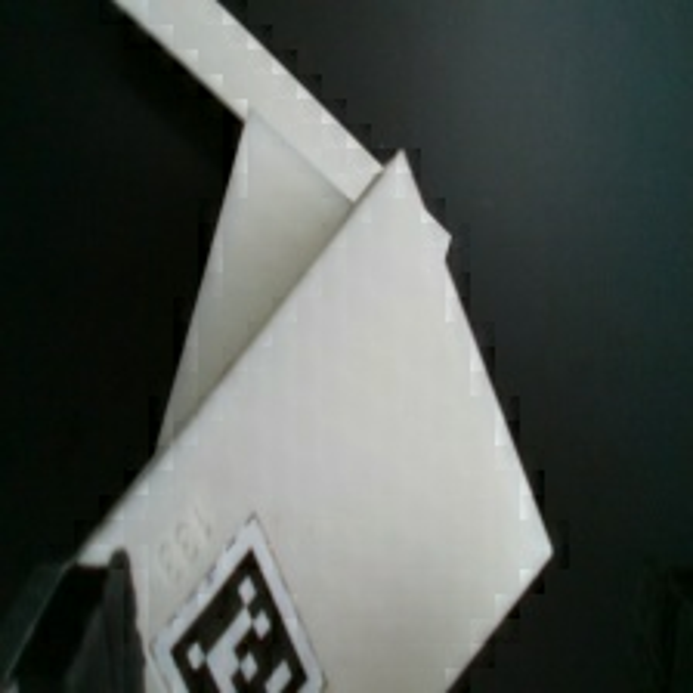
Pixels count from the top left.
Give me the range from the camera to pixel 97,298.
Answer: Approximately 24 cm
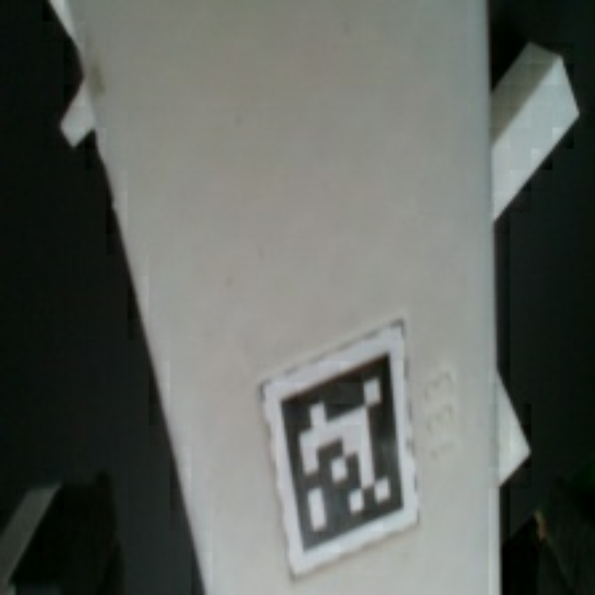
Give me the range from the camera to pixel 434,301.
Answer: Approximately 7 cm
